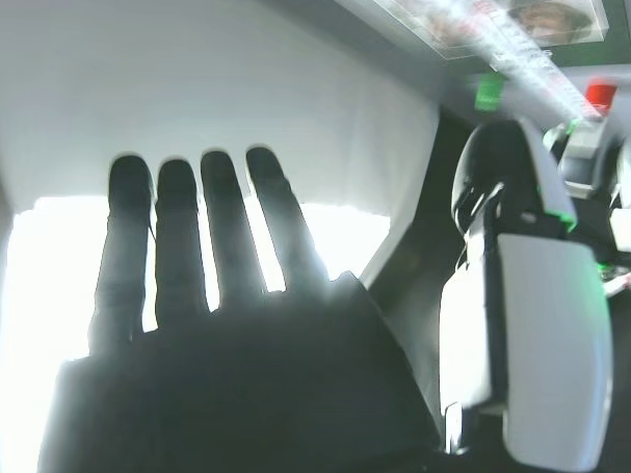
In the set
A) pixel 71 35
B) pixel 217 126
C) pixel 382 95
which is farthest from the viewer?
pixel 382 95

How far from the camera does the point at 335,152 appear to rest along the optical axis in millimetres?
464

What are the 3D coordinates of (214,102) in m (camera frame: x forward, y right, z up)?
(0.334, -0.100, 0.134)

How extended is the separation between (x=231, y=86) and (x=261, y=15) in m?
0.08

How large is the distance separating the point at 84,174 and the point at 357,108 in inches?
13.20

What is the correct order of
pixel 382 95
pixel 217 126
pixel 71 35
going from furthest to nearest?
pixel 382 95 → pixel 217 126 → pixel 71 35

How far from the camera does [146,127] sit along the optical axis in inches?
11.99

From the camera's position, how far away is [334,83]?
0.42m

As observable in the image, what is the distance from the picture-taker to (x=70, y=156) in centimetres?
27.9

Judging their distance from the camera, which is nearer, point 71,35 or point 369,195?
point 71,35

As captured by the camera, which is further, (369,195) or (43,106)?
(369,195)

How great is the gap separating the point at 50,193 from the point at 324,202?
1.051 feet

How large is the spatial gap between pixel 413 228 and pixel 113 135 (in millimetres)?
557

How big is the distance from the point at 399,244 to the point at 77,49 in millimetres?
583

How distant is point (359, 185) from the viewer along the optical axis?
519 millimetres

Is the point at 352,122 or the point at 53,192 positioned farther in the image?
the point at 352,122

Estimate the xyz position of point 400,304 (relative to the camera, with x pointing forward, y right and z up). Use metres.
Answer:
(0.828, 0.215, -0.170)

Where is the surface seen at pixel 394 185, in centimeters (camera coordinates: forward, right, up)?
(58.1, 13.7, 8.8)

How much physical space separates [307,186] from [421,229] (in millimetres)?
360

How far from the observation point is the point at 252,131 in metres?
0.37

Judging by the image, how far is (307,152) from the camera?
0.43m

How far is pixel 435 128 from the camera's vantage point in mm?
604

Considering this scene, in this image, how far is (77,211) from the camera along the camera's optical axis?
0.30m
